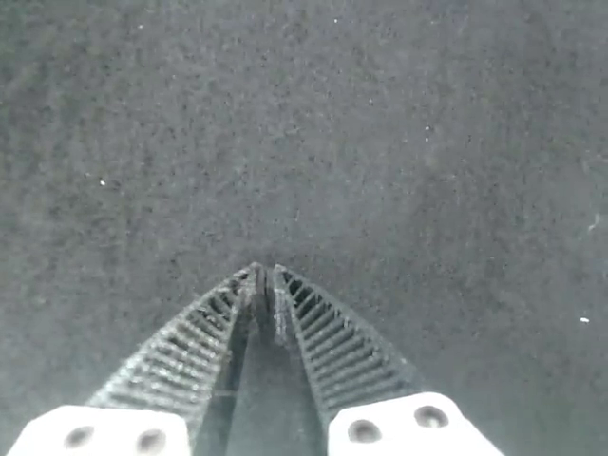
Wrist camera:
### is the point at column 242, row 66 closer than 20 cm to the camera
Yes.

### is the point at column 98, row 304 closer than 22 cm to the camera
Yes.

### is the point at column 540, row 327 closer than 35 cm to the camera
Yes.

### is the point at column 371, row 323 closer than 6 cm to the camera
No.

